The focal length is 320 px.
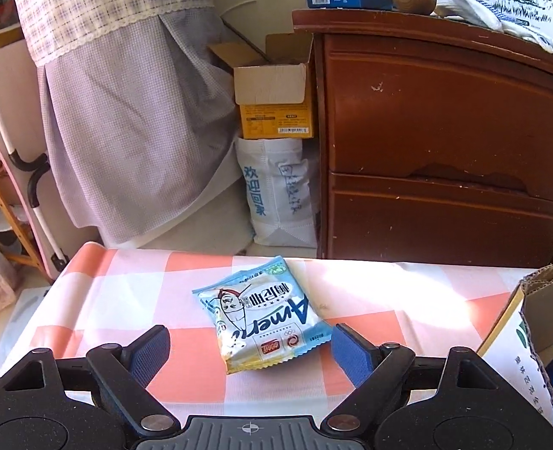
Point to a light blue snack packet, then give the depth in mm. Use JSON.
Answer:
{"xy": [262, 320], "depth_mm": 185}

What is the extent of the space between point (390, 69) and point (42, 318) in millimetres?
437

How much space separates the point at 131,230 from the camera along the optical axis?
0.542 meters

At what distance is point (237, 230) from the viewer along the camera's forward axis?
715 millimetres

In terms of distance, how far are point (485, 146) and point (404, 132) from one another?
0.393 feet

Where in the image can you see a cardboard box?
[550,303]

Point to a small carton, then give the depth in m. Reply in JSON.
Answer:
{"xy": [277, 98], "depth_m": 0.499}

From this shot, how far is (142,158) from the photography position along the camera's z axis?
50.5cm

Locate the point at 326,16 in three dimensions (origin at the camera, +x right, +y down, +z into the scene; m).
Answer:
(0.059, -0.231, 0.295)

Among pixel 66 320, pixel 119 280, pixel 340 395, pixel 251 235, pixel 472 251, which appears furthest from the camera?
pixel 251 235

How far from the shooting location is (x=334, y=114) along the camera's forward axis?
1.264ft

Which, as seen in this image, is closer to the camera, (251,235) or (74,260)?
(74,260)

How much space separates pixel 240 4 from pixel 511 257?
0.792 m

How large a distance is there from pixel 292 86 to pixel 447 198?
0.292 metres

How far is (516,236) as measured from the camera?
1.357 feet

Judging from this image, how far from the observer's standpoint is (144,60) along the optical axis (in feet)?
1.366

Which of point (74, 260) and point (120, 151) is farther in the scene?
point (120, 151)

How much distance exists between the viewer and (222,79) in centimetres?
49.6

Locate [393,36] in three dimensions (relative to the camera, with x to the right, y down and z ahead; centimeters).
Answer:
(13.5, -21.4, 29.9)

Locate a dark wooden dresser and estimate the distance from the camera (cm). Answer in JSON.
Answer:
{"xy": [452, 136], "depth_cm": 36.0}

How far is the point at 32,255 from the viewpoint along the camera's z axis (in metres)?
0.613

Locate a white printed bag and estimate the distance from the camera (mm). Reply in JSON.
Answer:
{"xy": [277, 196], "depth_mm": 631}
